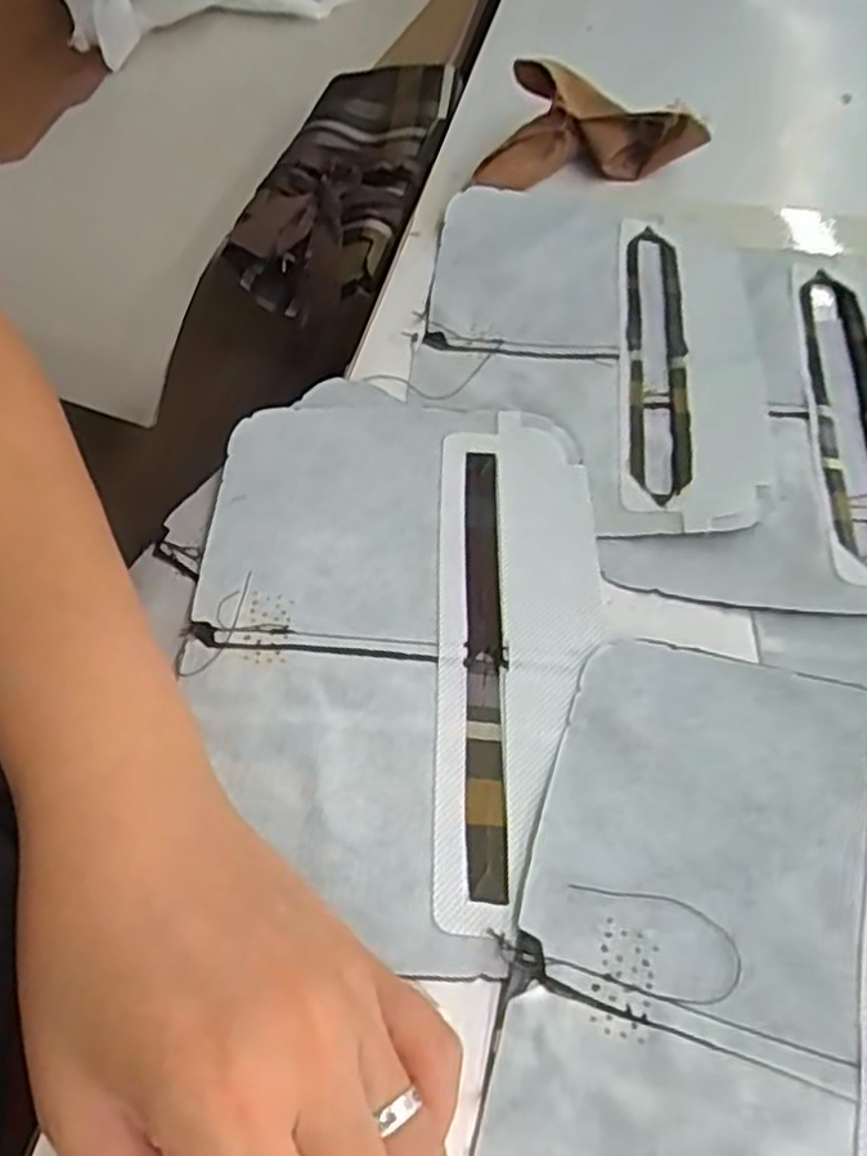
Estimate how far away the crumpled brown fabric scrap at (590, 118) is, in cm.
41.4
